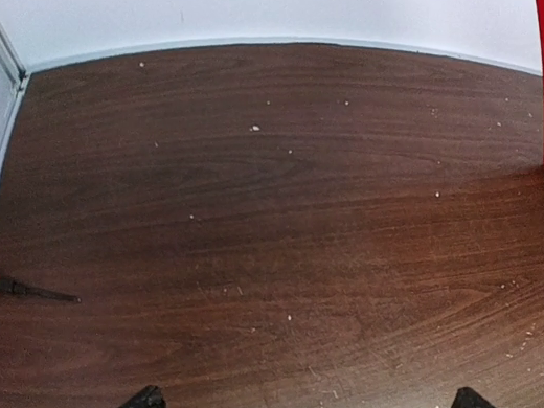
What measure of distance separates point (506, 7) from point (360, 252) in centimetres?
56.7

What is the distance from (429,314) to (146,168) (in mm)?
373

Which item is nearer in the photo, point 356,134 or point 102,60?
point 356,134

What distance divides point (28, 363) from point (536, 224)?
69.5 centimetres

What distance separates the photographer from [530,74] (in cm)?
60.3

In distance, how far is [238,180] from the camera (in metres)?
0.412

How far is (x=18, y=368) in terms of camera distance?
0.291 m

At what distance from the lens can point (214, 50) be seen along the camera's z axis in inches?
20.07

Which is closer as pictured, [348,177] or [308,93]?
[348,177]

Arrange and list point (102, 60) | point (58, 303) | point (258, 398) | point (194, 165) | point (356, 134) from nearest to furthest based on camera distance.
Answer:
point (258, 398) < point (58, 303) < point (194, 165) < point (356, 134) < point (102, 60)

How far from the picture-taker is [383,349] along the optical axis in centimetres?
33.6

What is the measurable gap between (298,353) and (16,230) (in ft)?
1.198

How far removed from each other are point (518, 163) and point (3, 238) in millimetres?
752

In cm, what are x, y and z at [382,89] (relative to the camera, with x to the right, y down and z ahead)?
(16.6, -17.9, 50.5)

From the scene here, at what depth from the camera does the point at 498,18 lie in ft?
1.713

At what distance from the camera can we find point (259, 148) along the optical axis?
0.434m

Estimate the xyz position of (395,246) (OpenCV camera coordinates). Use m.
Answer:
(0.145, 0.049, 0.392)

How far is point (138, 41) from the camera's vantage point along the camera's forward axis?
507 mm

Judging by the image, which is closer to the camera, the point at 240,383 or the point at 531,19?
the point at 240,383

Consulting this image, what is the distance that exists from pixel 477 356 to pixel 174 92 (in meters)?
0.520

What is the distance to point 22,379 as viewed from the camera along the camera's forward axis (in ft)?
0.942

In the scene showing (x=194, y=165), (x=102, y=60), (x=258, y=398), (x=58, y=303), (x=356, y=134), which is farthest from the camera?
(x=102, y=60)

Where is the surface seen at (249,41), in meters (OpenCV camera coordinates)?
(-0.040, -0.261, 0.526)
